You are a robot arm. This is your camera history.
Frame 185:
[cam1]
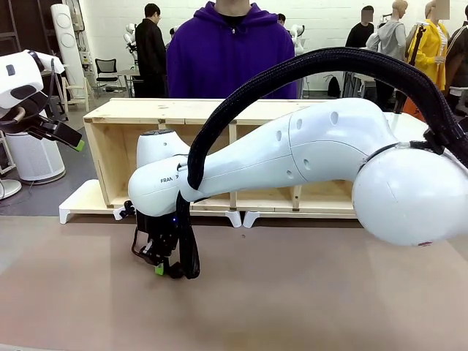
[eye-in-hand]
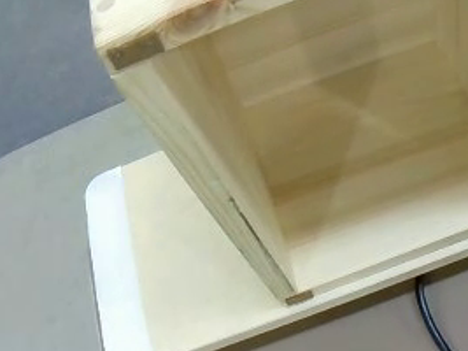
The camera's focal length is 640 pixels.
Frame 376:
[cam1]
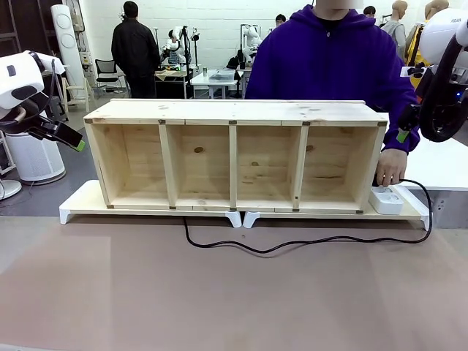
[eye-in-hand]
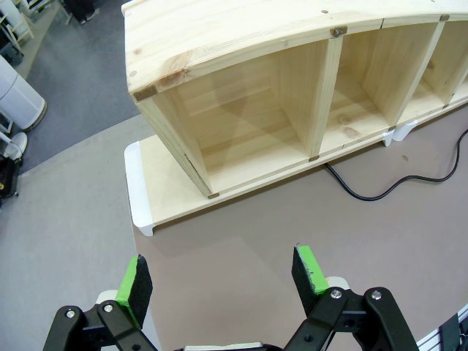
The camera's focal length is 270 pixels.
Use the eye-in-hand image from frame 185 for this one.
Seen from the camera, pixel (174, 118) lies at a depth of 11.5 inches.
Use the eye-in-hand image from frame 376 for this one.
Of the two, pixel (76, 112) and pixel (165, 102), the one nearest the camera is pixel (165, 102).
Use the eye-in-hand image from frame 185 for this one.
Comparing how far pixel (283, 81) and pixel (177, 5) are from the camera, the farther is pixel (283, 81).
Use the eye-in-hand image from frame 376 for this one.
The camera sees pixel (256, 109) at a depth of 20.2 inches.
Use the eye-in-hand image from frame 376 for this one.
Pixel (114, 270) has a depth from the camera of 40.8 inches.
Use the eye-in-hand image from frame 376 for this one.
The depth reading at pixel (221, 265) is 18.5 inches.
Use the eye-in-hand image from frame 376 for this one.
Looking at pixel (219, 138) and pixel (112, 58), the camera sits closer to pixel (219, 138).
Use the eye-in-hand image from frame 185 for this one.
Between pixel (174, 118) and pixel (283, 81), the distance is 10.1 inches.
